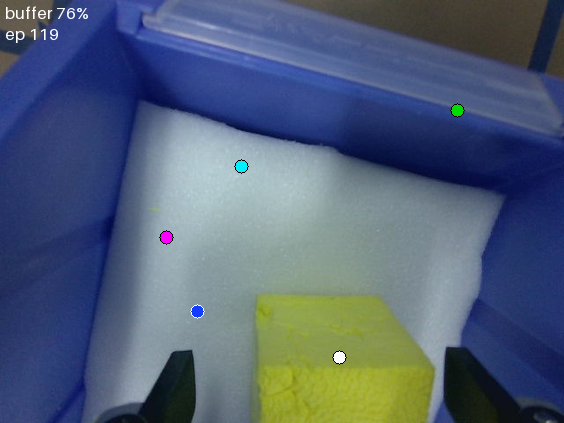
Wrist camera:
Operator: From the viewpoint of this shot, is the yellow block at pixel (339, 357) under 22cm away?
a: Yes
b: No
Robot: a: Yes
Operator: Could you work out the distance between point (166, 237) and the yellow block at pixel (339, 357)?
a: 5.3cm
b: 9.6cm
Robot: b: 9.6cm
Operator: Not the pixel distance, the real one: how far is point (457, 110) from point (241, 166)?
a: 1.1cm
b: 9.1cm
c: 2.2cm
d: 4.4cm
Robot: b: 9.1cm
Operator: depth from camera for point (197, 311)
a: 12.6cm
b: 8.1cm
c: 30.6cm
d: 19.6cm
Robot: d: 19.6cm
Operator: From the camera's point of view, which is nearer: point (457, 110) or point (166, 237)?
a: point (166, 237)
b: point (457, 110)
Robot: b: point (457, 110)
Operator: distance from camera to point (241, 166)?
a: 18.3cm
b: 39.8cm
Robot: a: 18.3cm
